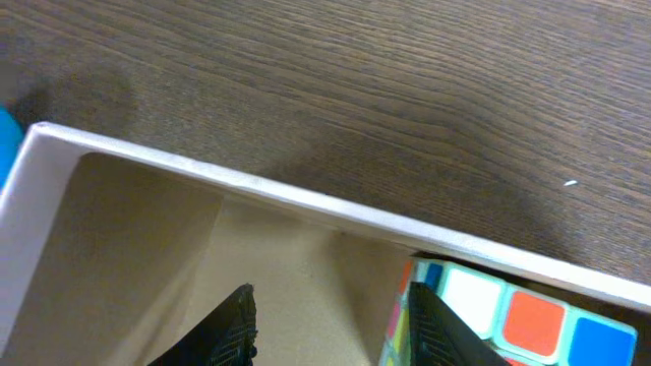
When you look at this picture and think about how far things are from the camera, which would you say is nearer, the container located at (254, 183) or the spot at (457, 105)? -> the container located at (254, 183)
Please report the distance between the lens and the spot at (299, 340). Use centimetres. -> about 15.5 centimeters
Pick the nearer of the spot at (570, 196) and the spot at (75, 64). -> the spot at (570, 196)
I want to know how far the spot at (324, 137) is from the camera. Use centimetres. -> about 17.0 centimeters
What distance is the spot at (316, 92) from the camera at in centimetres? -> about 17.5 centimeters
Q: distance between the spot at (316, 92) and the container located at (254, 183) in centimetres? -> about 11.5 centimeters
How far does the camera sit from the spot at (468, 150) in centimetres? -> about 16.3 centimeters
